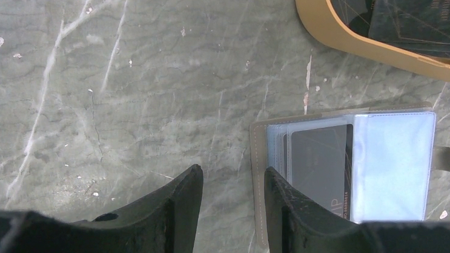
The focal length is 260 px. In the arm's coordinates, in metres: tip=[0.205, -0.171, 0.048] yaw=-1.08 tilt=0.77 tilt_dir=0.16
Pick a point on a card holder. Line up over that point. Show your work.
Card holder: pixel (389, 153)
Where the gripper would land: (216, 153)
Gap right in the picture ≈ 0.135 m
Gap up in the picture ≈ -0.002 m
Picture right, in the arm's axes = (cos(yaw), sin(yaw)) = (cos(-1.08), sin(-1.08)) = (0.471, -0.882)
Picture up, in the arm's axes = (-sin(yaw), cos(yaw)) = (0.882, 0.471)
Move = gap right · picture right + gap up · picture up = 0.135 · (0.471, -0.882) + (-0.002) · (0.882, 0.471) = (0.062, -0.120) m
Goal = tip + move = (0.205, -0.171) + (0.062, -0.120) = (0.267, -0.291) m
Length of the move = √(0.062² + (-0.120)²) = 0.135 m
Lined up before moving (within 0.02 m)? 0.135 ≥ 0.02, so no
